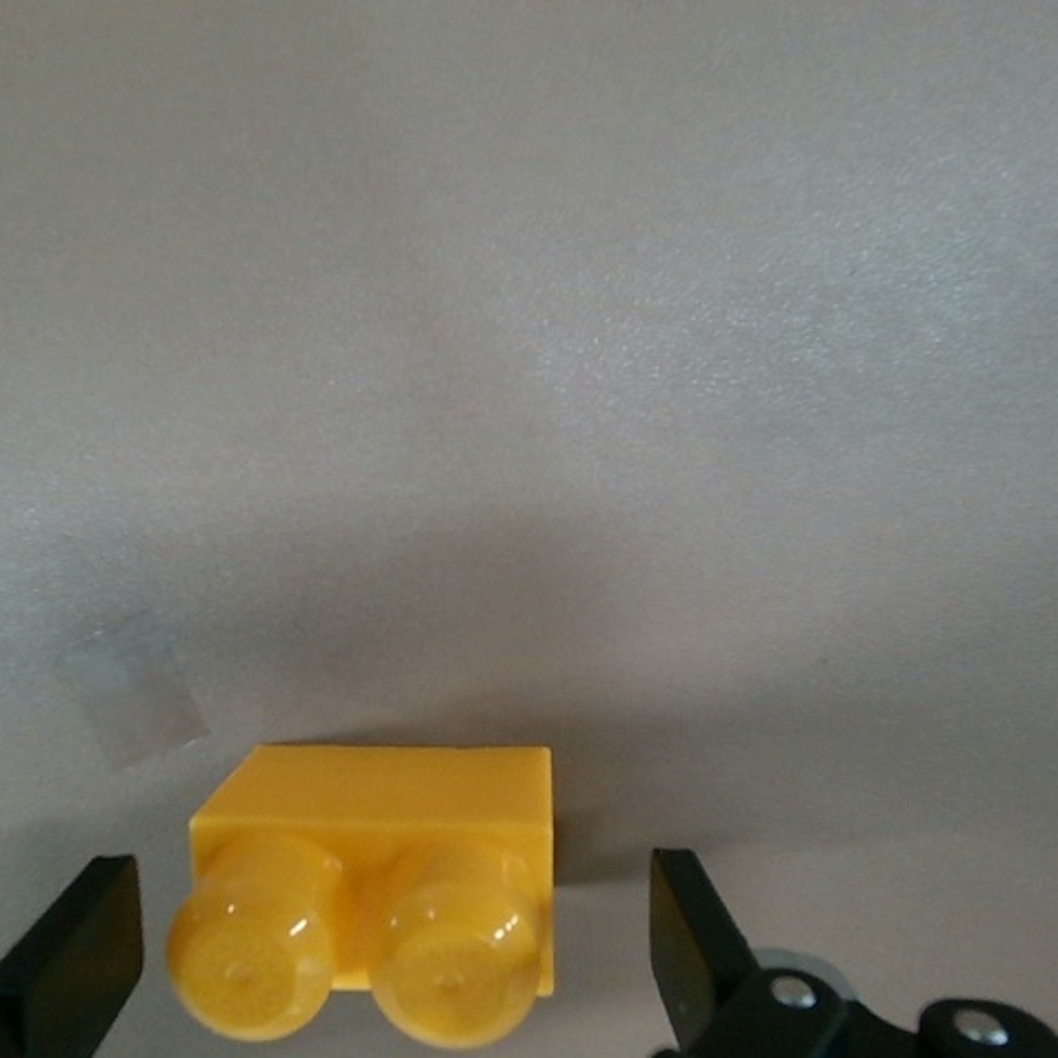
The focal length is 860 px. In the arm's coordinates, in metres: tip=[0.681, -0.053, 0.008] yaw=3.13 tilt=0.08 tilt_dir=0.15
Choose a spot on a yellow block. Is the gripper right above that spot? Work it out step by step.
Yellow block: at (374, 885)
Spot straight below the gripper: (399, 868)
Error right in the image: about -0.001 m
Error up in the image: about 0.008 m
Image right, in the arm's axes = (cos(yaw), sin(yaw)) = (cos(3.13), sin(3.13)) = (-1.000, 0.012)
Image up, in the arm's axes = (-sin(yaw), cos(yaw)) = (-0.012, -1.000)
Move = error right * image right + error up * image up = -0.001 * (-1.000, 0.012) + 0.008 * (-0.012, -1.000) = (0.001, -0.008) m
Goal = tip + move = (0.681, -0.053) + (0.001, -0.008) = (0.682, -0.061) m
Distance to move = sqrt(0.001^2 + (-0.008)^2) = 0.008 m
Lined up (within 0.02 m)? 0.008 < 0.02, so yes
